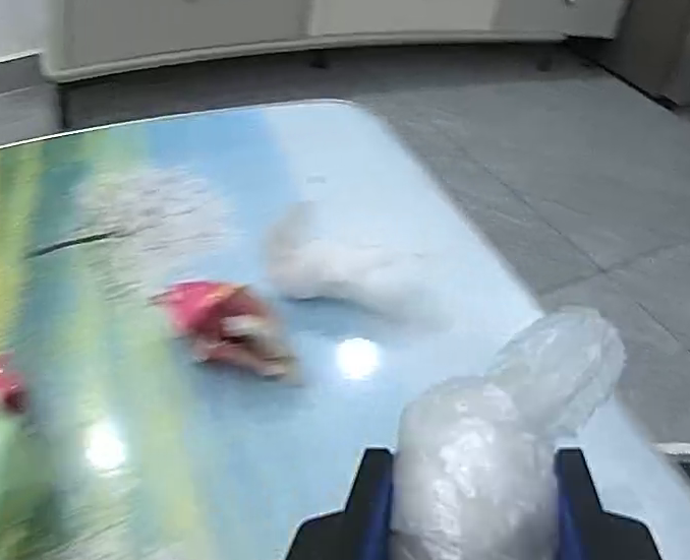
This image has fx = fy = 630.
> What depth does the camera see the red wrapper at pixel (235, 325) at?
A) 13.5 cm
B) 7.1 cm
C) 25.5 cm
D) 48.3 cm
C
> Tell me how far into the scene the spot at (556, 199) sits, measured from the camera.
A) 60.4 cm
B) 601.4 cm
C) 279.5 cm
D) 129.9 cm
D
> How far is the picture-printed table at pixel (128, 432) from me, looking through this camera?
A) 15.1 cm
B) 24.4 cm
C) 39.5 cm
B
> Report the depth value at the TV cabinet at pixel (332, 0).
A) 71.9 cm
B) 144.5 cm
B
